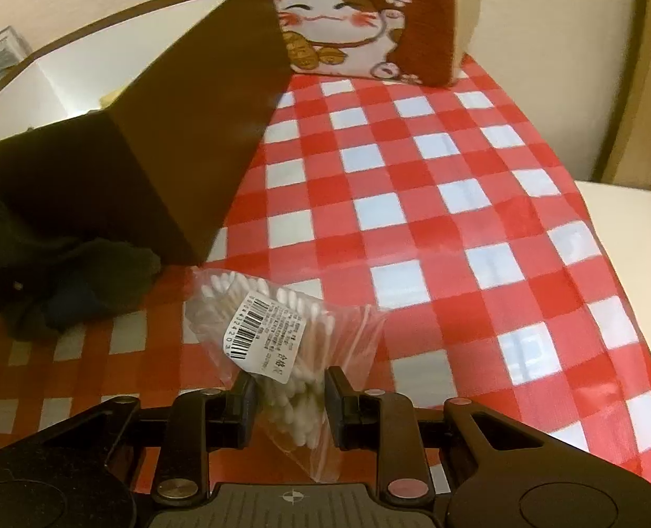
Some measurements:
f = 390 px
Is point (426,192) nearer the camera than point (60,187), or is it the reverse? Answer: point (60,187)
What distance separates point (214,246) from point (60,187)? (Unit: inches) Roughly is fine. Number only. Answer: 4
Is point (472,191) out past 6.4 inches from the camera? Write 1 for yes and 0 for no. Answer: 1
Depth to point (305,43), please. (Unit: inches) Roughly is fine. Number only. Answer: 13
